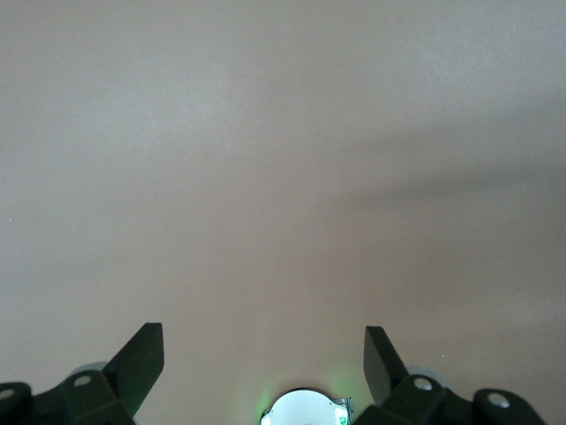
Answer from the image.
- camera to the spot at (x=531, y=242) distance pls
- 62.9 cm
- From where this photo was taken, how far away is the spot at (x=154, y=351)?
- 14.2 cm
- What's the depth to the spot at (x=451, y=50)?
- 54.4 cm
